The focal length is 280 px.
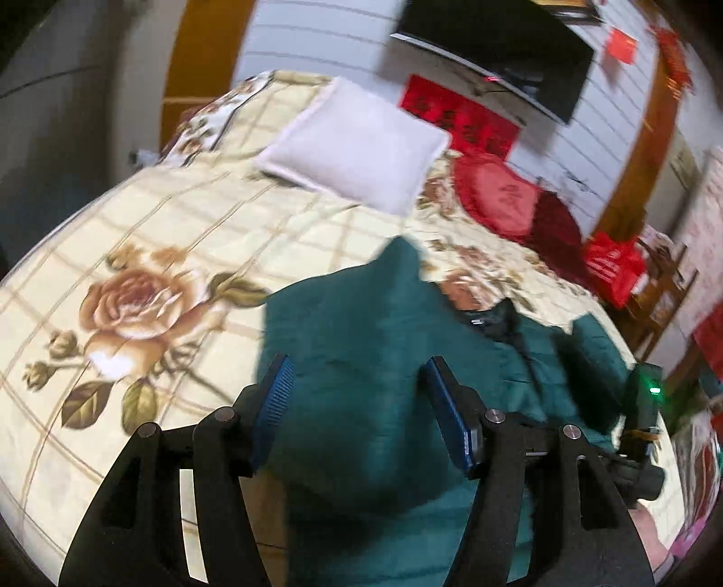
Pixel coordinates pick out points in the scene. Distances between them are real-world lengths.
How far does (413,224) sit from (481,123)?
651 mm

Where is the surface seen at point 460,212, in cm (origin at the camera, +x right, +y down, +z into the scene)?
(36.4, -29.6, 91.1)

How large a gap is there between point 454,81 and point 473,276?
785 millimetres

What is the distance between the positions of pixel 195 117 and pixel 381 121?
51.0cm

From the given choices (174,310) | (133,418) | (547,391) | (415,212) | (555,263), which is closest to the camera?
(133,418)

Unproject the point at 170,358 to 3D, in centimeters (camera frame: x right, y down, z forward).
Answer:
(-17.2, 5.7, 20.9)

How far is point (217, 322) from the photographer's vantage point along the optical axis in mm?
258

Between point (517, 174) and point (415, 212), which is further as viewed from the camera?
point (517, 174)

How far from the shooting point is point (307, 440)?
0.350 feet

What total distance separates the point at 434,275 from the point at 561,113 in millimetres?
919

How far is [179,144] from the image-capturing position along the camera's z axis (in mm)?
550

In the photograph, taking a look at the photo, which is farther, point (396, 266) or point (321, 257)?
point (321, 257)

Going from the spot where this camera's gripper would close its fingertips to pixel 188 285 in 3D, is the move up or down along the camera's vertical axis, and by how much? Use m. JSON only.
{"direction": "up", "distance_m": 0.047}

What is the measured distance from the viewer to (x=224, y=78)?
0.706 m

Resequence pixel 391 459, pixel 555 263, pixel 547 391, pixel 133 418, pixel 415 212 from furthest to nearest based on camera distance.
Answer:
pixel 555 263, pixel 415 212, pixel 547 391, pixel 133 418, pixel 391 459

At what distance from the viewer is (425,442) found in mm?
106

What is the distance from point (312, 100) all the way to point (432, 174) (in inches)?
18.14

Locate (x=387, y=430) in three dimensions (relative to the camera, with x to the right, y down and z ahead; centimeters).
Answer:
(1.2, 5.5, 10.3)

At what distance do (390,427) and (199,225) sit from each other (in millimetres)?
398

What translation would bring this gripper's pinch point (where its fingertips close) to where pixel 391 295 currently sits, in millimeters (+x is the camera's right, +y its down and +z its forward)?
(18, -35, 15)

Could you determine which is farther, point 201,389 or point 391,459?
point 201,389

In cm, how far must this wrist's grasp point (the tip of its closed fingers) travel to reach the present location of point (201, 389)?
15.7

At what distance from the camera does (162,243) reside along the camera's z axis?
0.313 meters

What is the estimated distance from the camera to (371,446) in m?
0.100

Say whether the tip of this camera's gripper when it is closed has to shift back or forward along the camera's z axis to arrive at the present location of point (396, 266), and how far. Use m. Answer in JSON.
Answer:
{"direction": "forward", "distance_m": 0.031}

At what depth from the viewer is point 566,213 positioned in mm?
977

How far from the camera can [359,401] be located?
0.112 meters
